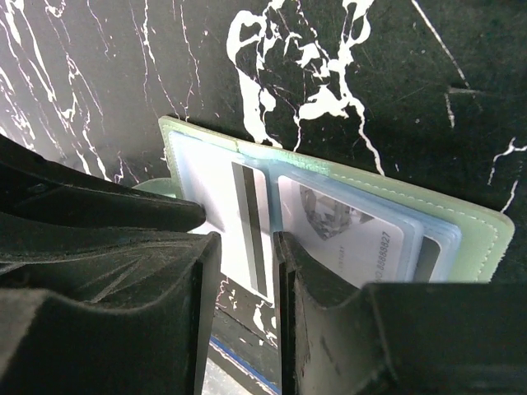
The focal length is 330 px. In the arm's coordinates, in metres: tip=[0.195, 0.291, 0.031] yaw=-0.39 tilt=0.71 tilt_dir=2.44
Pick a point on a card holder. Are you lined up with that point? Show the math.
Card holder: pixel (482, 232)
Spot straight below the gripper: (262, 223)
Gap right in the image ≈ 0.080 m
Gap up in the image ≈ 0.042 m (as if seen from straight overhead; perspective puts the point's pixel below the landing spot)
Image right, in the arm's axes = (cos(yaw), sin(yaw)) = (cos(-0.39), sin(-0.39)) = (0.925, -0.380)
Image up, in the arm's axes = (-sin(yaw), cos(yaw)) = (0.380, 0.925)
Move = gap right × image right + gap up × image up = 0.080 × (0.925, -0.380) + 0.042 × (0.380, 0.925) = (0.090, 0.008) m
Target = tip + move = (0.195, 0.291) + (0.090, 0.008) = (0.285, 0.299) m
Length of the move = √(0.090² + 0.008²) = 0.090 m
Lined up (within 0.02 m)? 0.090 ≥ 0.02, so no
